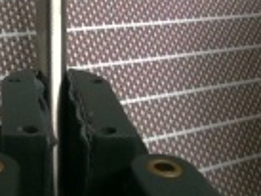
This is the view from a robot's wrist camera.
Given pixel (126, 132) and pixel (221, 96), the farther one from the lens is pixel (221, 96).
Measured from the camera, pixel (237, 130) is 6.0 inches away.
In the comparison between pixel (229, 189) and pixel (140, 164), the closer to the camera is pixel (140, 164).
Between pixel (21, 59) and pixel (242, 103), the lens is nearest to pixel (21, 59).
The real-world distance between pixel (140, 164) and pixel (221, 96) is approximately 3.2 inches.
